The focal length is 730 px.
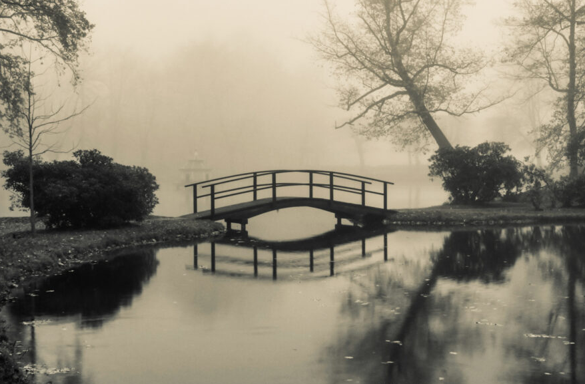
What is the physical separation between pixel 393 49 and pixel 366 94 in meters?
2.41

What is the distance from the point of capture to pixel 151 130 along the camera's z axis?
7377 centimetres

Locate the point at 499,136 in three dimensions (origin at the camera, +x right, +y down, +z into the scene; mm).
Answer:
(20142, -5441, 70220)

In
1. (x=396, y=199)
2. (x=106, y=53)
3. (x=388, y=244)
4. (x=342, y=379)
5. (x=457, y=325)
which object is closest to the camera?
(x=342, y=379)

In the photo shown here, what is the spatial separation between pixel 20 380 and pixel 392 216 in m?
17.7

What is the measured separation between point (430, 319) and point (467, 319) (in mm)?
506

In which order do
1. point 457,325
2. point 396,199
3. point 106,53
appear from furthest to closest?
point 106,53 > point 396,199 > point 457,325

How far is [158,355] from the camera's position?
858 centimetres

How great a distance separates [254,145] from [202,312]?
215 feet

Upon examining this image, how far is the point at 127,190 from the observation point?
67.4 feet

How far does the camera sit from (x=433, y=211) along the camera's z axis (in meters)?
23.7

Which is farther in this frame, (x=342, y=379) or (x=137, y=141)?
(x=137, y=141)

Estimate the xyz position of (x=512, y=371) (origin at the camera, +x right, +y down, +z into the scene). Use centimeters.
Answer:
(229, 188, 761)

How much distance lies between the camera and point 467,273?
1381cm

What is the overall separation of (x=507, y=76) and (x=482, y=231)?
70.7 ft

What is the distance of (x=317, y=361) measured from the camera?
823 cm

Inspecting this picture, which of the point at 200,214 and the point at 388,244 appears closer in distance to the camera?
the point at 388,244

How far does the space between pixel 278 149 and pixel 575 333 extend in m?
69.5

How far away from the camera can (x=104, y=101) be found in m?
72.0

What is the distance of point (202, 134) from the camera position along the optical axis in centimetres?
7474

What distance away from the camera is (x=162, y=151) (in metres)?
75.9

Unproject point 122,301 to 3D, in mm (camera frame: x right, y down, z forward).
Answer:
(-2711, 1746, 11848)

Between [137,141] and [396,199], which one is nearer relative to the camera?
[396,199]
